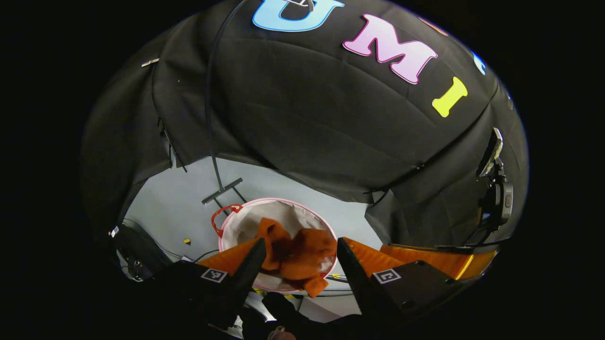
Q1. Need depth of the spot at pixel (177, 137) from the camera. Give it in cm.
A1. 65.3

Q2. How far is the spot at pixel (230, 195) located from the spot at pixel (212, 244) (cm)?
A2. 37.0

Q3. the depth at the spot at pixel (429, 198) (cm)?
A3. 56.3

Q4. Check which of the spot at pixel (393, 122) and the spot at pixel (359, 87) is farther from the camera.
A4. spot at pixel (393, 122)

